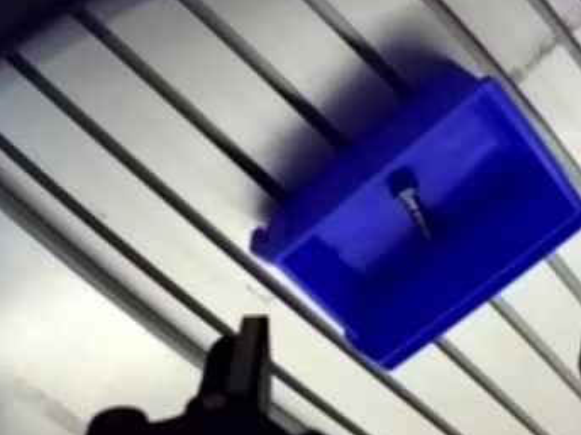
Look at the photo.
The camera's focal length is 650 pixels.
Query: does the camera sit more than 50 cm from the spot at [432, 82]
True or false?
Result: False
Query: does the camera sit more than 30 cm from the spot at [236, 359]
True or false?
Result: False
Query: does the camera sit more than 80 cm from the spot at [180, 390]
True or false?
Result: False
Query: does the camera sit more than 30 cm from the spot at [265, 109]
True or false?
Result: True
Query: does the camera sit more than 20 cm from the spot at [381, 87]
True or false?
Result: True
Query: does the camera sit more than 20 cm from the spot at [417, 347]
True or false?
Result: True
